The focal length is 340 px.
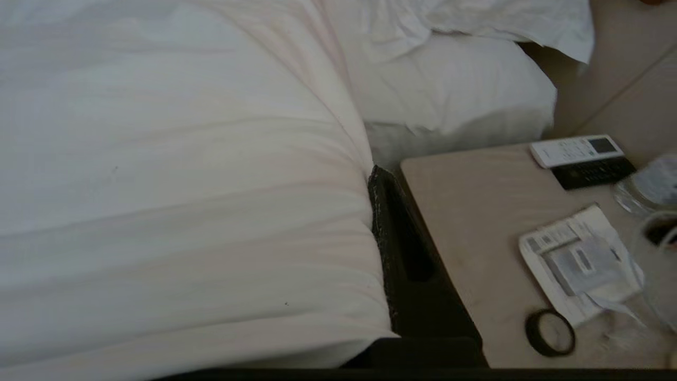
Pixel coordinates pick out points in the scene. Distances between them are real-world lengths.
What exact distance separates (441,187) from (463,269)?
129 millimetres

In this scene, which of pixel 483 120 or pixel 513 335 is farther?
pixel 483 120

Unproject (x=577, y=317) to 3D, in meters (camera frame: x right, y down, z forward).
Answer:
(0.311, 0.164, 0.440)

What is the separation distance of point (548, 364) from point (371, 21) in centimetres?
53.6

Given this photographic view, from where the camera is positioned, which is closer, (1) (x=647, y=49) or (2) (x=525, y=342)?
(2) (x=525, y=342)

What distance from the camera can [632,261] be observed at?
503mm

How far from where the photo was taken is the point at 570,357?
0.417 m

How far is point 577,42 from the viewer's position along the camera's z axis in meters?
0.637

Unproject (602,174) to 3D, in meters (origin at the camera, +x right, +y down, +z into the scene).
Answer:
(0.454, -0.029, 0.584)

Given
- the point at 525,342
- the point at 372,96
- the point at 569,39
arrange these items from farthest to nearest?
the point at 569,39 > the point at 372,96 > the point at 525,342

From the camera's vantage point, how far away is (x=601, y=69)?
64.4 cm

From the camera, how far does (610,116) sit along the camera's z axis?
0.650m

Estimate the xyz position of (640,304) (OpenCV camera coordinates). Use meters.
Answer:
(0.422, 0.158, 0.474)

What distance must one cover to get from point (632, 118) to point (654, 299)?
13.00 inches

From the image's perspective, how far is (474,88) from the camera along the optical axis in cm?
55.6

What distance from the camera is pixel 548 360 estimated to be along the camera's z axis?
1.343ft

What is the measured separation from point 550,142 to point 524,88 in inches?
4.23

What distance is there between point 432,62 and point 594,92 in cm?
37.1

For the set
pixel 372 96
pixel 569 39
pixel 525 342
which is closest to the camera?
pixel 525 342

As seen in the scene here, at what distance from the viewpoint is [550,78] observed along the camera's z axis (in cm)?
72.8

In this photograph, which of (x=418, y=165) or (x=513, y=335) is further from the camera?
(x=418, y=165)

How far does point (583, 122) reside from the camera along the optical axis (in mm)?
698

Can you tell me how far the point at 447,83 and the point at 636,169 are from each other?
39.9 cm
